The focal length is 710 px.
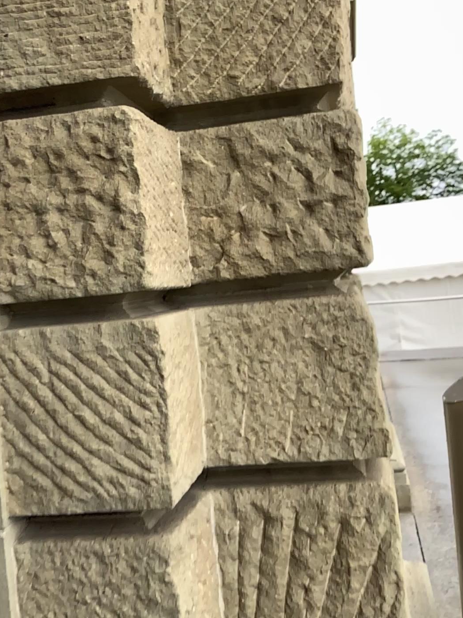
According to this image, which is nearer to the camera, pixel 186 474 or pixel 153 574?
pixel 153 574

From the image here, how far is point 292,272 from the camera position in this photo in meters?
1.94

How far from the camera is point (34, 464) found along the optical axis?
171cm

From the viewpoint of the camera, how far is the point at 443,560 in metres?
3.69

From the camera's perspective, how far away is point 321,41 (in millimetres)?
1882

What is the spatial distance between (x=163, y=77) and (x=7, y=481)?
1.09 metres

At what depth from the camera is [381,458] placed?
6.36 ft

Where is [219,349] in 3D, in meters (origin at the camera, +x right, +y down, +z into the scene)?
(-0.03, 0.11, 2.00)

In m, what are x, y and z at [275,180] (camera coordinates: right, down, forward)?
(0.12, -0.35, 1.92)

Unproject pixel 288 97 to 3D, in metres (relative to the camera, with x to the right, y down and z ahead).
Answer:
(0.16, -0.60, 1.98)

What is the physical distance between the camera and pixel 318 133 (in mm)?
1914

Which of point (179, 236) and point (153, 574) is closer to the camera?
point (153, 574)

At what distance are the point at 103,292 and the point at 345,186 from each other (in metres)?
0.71

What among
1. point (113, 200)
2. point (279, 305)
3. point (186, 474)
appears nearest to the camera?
point (113, 200)

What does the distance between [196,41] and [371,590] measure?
157 centimetres

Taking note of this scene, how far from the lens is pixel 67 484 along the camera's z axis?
1.71 m

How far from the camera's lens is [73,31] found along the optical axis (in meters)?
1.66

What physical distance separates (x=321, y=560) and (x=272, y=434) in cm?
36

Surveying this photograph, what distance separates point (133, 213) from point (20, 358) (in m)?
0.44

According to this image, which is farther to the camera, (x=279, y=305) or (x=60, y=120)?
(x=279, y=305)

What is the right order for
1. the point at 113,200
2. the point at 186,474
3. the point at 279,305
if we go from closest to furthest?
the point at 113,200 < the point at 186,474 < the point at 279,305

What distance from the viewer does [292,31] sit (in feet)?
6.20

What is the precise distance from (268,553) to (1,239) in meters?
1.10
